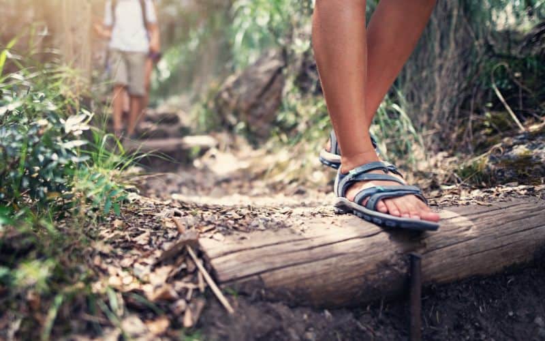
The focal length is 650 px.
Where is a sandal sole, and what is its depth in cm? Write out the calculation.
Pixel: (383, 217)
Edges: (335, 206), (437, 229)
Apparent span = √((437 - 335)² + (229 - 206)²) = 105 px
Physical span ≈ 20.2 cm
Distance = focal length × physical span / apparent span = 650 × 20.2 / 105 = 125.0 cm
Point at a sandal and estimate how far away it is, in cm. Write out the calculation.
Pixel: (377, 197)
Edges: (336, 179), (438, 224)
Apparent span = √((438 - 336)² + (224 - 179)²) = 111 px
Physical span ≈ 22.2 cm
Distance = focal length × physical span / apparent span = 650 × 22.2 / 111 = 130.0 cm
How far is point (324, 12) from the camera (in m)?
1.295
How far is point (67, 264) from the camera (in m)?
1.073
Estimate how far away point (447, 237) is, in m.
1.266
